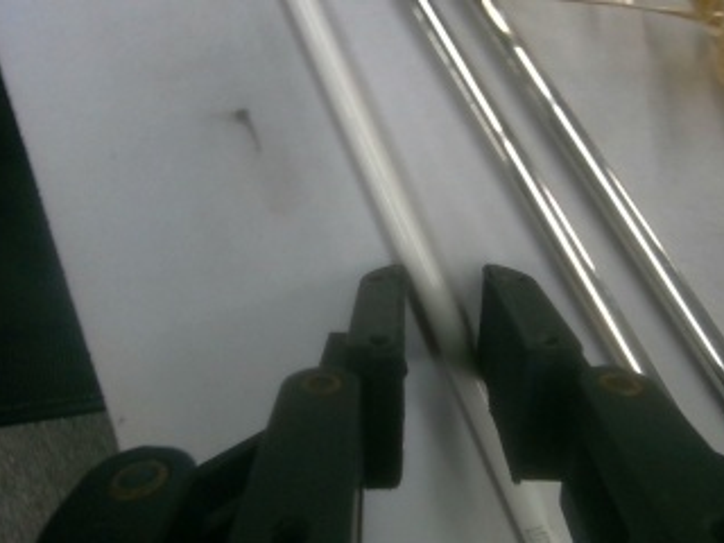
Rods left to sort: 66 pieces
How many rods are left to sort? 66 pieces
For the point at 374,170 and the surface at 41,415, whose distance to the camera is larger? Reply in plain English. In this photo, of the point at 374,170 and the surface at 41,415, the more distant one is the surface at 41,415.
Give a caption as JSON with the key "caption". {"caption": "A black gripper over a white rod beside two shiny rods"}
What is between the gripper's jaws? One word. Rod
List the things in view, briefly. White rod, two shiny metallic rods, black gripper, white surface
